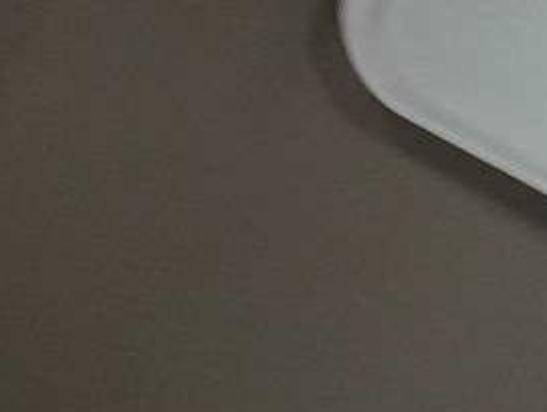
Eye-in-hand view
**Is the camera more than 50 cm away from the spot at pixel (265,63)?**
no

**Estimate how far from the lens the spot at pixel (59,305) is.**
roughly 30.8 cm

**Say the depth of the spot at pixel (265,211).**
roughly 31.4 cm

